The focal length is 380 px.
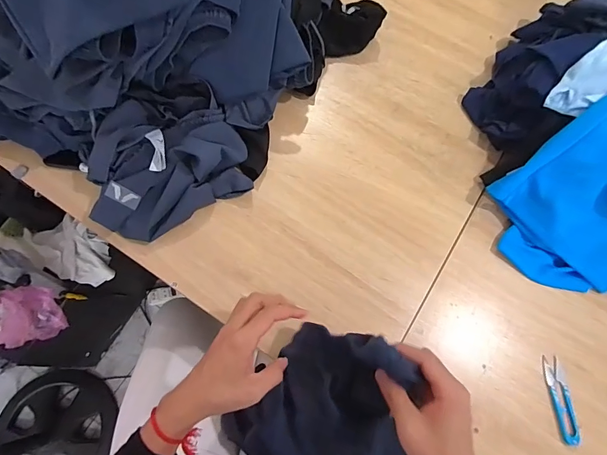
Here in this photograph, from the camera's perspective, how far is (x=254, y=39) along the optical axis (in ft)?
1.953

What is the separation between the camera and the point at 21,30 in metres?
0.479

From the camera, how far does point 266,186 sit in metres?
0.659

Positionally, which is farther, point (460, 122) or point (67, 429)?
point (67, 429)

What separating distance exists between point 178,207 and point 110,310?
3.023 ft

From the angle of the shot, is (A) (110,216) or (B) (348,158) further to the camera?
(B) (348,158)

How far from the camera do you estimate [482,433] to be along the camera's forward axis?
56.3 cm

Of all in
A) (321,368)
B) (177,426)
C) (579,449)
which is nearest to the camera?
(177,426)

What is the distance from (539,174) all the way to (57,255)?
105.5 cm

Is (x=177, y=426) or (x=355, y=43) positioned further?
(x=355, y=43)

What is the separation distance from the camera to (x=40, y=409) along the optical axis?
1191mm

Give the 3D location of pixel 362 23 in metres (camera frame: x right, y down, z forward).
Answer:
(0.117, -0.409, 0.767)

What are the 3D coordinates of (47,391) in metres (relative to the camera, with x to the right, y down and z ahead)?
(-0.872, 0.557, 1.221)

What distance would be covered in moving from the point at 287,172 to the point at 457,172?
12.31 inches

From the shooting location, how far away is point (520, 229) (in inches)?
25.92

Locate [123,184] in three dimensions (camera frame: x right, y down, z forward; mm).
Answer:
(-290, -70, 589)

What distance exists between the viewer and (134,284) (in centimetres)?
134.1

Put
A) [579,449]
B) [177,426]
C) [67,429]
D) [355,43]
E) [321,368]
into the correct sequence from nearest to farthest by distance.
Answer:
[177,426], [321,368], [579,449], [355,43], [67,429]

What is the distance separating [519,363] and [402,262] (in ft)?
0.758

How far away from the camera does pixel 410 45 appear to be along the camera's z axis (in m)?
0.820

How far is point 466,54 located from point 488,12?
13.1cm

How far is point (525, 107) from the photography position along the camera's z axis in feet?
2.231

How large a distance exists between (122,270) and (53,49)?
3.322ft
